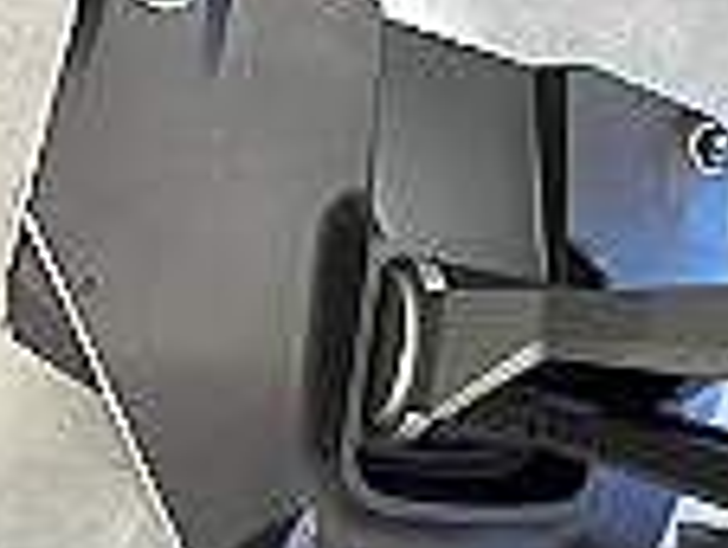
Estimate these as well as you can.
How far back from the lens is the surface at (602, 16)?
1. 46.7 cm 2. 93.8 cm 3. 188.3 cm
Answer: 2
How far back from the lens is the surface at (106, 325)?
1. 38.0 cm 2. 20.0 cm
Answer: 1
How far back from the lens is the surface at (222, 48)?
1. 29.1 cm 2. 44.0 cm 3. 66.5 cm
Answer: 2
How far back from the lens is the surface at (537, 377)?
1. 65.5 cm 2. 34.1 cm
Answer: 2
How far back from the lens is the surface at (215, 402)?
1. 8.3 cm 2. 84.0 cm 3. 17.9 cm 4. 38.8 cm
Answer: 4
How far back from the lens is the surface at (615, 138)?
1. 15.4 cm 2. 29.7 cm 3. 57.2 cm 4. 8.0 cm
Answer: 3
